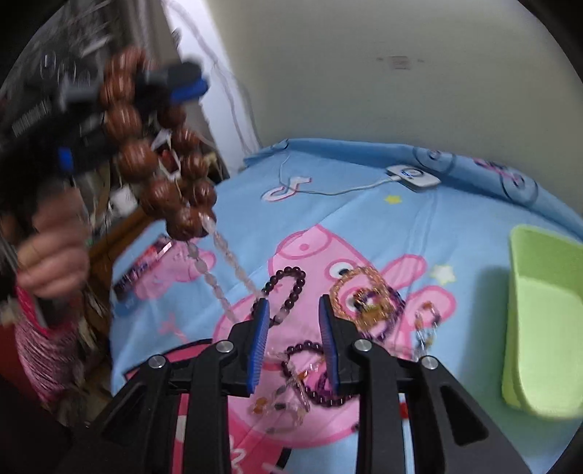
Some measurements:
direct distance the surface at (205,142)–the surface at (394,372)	80.7 cm
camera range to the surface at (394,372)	6.0 cm
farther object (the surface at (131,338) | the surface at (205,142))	the surface at (205,142)
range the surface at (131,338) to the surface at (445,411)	33.6 cm
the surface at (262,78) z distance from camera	49.8 cm
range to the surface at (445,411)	4.0 cm
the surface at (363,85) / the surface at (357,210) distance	26.1 cm
